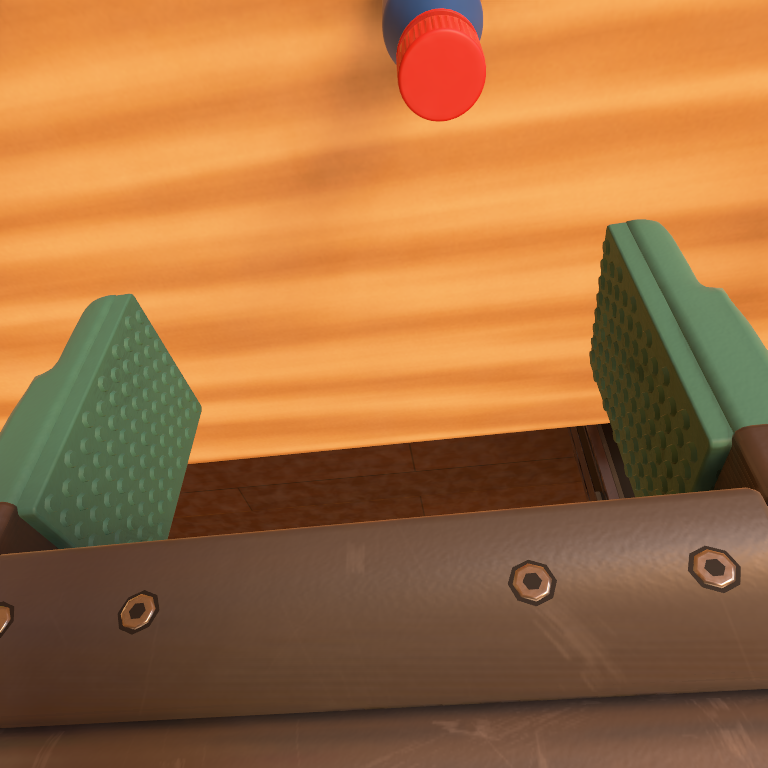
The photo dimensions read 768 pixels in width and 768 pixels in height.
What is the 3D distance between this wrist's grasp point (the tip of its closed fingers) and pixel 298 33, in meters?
0.174

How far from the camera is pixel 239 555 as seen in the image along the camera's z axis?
0.225 ft

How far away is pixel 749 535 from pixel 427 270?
11.02 inches

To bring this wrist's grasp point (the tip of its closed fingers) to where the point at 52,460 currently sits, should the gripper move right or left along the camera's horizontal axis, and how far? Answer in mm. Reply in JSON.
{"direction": "left", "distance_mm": 51}

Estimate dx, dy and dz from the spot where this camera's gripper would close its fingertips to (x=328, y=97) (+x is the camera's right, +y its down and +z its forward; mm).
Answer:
(-22, -114, 129)

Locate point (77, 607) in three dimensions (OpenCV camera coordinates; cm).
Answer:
(-3.5, 2.6, 6.8)

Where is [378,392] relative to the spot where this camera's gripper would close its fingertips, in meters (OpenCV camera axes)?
(-0.002, 0.018, 0.273)

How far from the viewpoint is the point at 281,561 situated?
2.64 inches

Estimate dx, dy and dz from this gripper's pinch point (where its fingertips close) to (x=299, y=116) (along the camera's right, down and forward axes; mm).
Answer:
(-36, -108, 135)

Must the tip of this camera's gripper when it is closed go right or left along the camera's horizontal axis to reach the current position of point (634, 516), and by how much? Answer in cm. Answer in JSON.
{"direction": "right", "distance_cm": 2.9}

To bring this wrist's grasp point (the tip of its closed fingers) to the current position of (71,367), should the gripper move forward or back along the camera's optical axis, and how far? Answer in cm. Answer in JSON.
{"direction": "back", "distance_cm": 2.3}

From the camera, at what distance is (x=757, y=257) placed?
0.323 m

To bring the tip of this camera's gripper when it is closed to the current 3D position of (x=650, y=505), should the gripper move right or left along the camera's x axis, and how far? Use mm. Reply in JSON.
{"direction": "right", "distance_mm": 31}

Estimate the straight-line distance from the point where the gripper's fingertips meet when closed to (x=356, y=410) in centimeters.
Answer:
28.9

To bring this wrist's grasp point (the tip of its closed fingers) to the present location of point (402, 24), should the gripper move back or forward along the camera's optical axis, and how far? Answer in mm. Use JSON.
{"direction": "forward", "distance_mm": 44}

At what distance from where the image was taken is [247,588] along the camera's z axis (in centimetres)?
6.6

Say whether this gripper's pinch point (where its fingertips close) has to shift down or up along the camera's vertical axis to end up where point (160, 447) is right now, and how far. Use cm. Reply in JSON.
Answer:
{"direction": "down", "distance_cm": 2.6}

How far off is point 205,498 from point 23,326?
5.298ft

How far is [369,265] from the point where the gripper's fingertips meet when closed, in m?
0.202

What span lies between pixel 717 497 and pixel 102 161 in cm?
30.0
